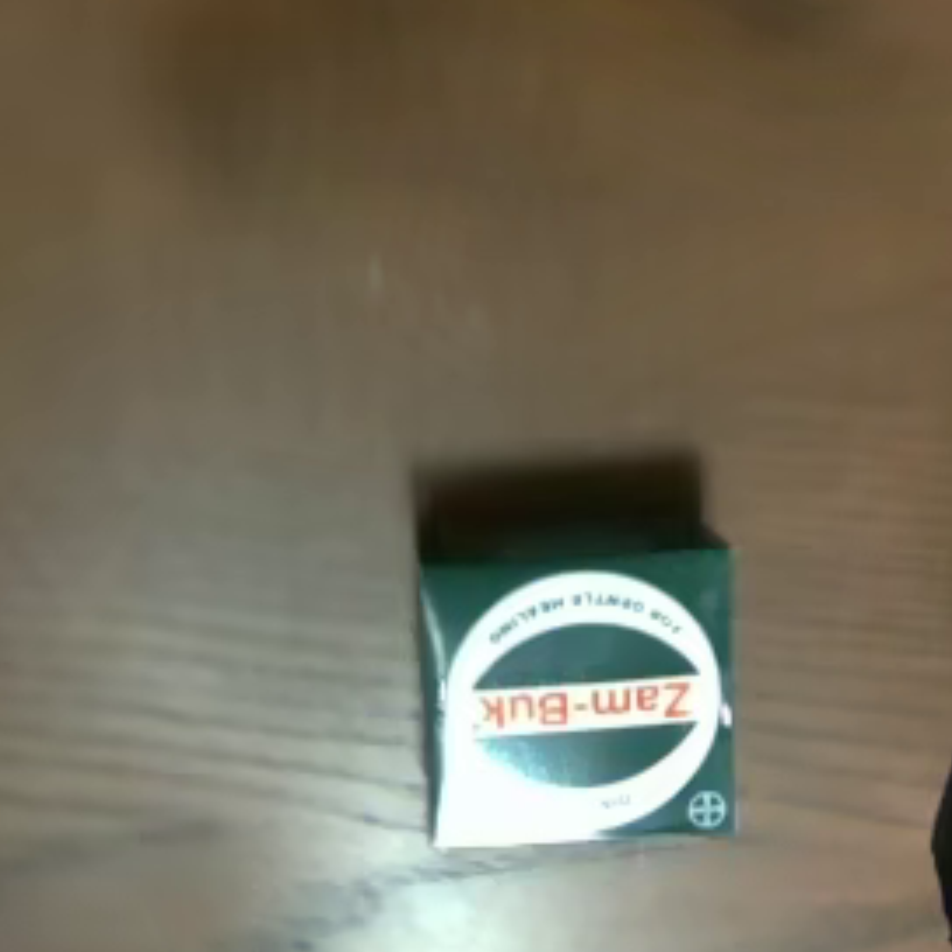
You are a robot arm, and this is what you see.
* **width of the green Zam-Buk box at (x=579, y=642) (cm):** 6.1
